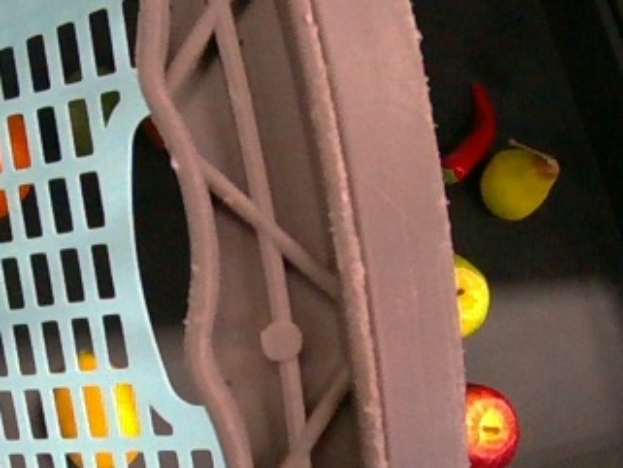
(1) Can you see the grey basket handle?
Solution: yes
(2) As seen in the photo, which lies farther from the camera: the spot at pixel <443, 245> or the spot at pixel <577, 331>?
Solution: the spot at pixel <577, 331>
